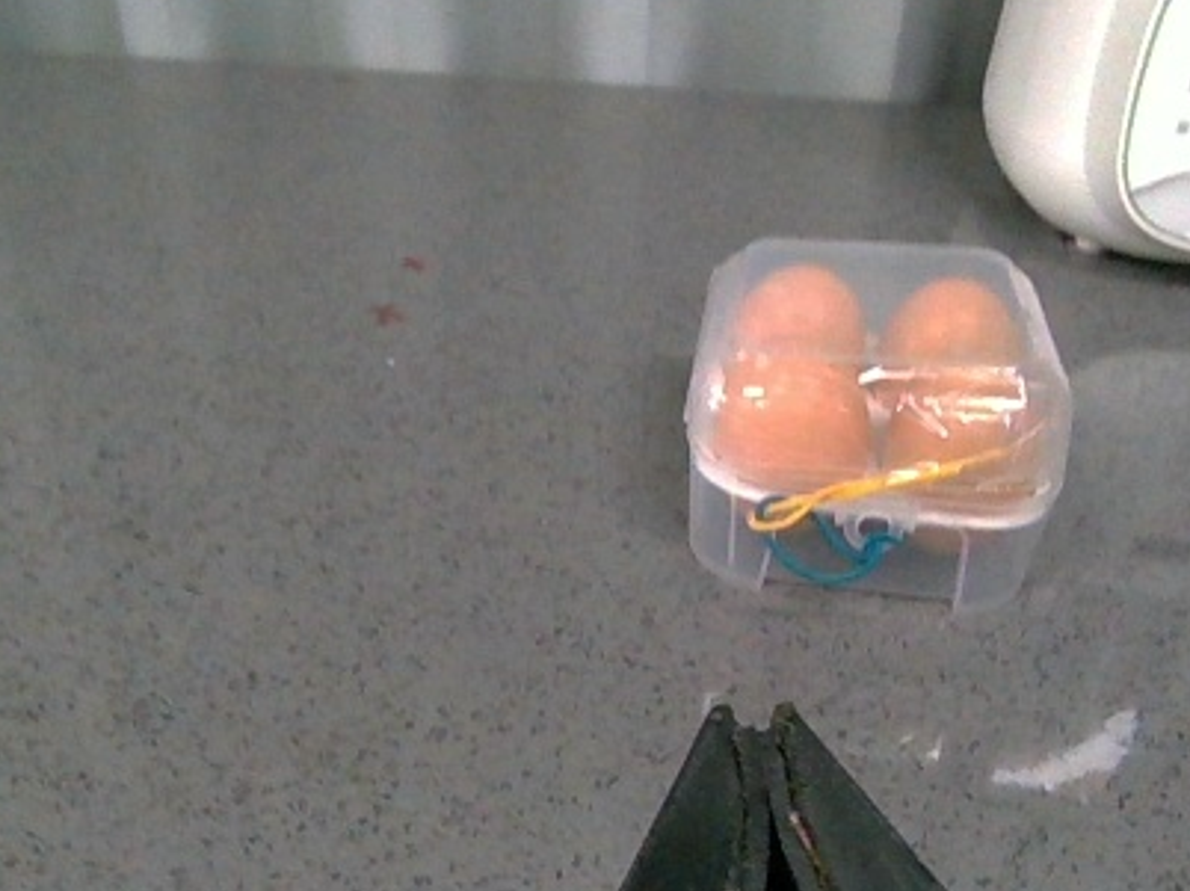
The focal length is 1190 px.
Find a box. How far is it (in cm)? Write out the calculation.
Location: (877, 421)
Endpoints: (688, 400), (1068, 437)
Span in pixels = sqrt((1068 - 688)^2 + (437 - 400)^2) = 382 px
Real span ≈ 9.8 cm
Depth = focal length * real span / span in pixels = 1190 * 9.8 / 382 = 30.5 cm
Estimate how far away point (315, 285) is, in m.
0.472
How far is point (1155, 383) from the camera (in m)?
0.441
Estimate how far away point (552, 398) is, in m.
0.406
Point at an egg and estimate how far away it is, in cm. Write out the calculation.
Location: (791, 409)
Endpoints: (714, 423), (868, 423)
Span in pixels = 868 - 714 = 154 px
Real span ≈ 4.0 cm
Depth = focal length * real span / span in pixels = 1190 * 4.0 / 154 = 30.9 cm
